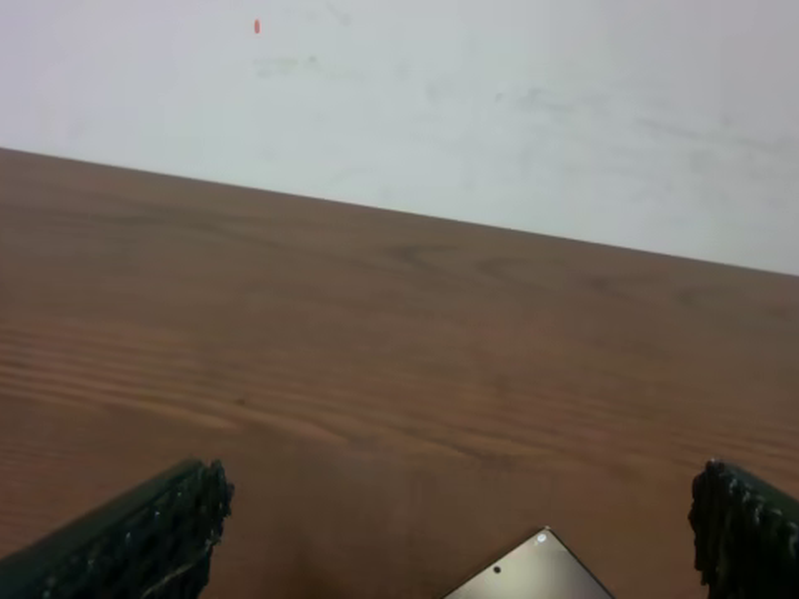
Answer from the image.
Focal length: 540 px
Operator: Horizontal and vertical move so the jaws point at the phone? Round it.
Robot: 4 centimetres to the right; 16 centimetres down.
Operator: If we only count the gripper's forward direction, how far is the phone from the fingertips? Round it.
Robot: 10 centimetres.
